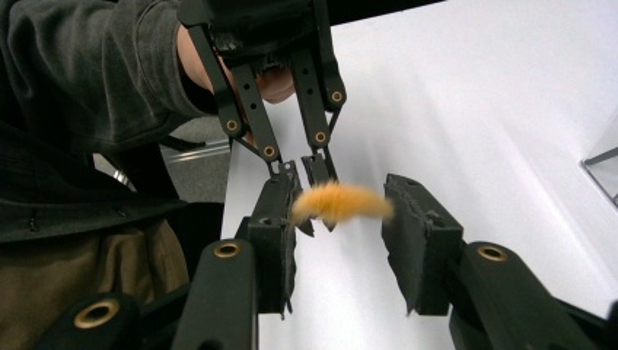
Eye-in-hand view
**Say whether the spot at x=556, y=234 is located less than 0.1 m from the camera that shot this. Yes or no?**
No

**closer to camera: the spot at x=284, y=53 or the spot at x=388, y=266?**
The spot at x=284, y=53

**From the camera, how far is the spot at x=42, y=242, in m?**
0.311 m

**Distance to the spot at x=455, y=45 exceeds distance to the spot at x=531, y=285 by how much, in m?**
0.339 m

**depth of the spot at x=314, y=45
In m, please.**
0.169 m

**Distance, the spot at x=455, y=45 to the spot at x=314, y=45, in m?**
0.309 m

